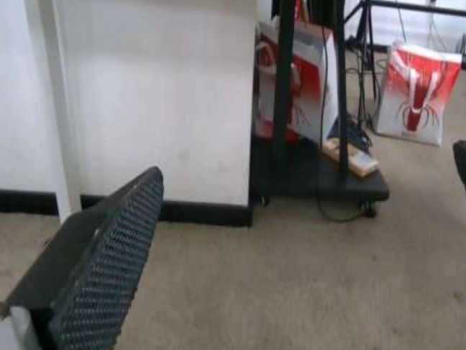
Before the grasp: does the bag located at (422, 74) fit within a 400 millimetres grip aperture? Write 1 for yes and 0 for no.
1
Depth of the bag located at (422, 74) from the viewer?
1453 millimetres.
